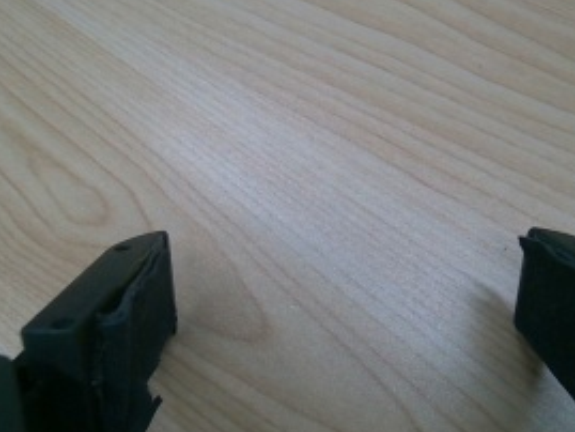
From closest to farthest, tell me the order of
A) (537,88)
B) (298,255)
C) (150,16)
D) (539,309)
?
(539,309)
(298,255)
(537,88)
(150,16)

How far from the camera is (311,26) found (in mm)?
152

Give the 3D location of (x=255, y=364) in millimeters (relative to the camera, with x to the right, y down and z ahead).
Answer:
(-7, 32, 99)

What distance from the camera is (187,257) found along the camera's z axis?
11.2 centimetres

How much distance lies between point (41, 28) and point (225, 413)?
5.38 inches

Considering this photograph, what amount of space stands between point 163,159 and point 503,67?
10.5 centimetres

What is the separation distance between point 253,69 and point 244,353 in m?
0.086

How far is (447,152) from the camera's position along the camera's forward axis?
125 mm

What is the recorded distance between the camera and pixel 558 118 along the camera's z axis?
13.0 cm

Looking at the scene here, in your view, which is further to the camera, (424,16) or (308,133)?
(424,16)

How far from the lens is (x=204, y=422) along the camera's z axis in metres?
0.093

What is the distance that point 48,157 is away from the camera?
0.129 meters

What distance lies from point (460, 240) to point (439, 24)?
0.080m

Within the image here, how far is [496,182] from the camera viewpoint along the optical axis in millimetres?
119

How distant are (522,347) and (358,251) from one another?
4.2 centimetres

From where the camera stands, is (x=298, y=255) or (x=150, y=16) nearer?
(x=298, y=255)

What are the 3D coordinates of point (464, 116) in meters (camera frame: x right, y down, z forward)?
(0.051, -0.028, 0.131)

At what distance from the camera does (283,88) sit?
5.47 inches

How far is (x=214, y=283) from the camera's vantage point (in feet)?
0.356

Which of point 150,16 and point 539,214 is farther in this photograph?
point 150,16

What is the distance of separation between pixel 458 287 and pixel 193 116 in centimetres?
8.5

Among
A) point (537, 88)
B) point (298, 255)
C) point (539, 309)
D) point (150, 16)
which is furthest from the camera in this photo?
point (150, 16)

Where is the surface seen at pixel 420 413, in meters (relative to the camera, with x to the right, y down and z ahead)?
(0.027, 0.040, 0.092)
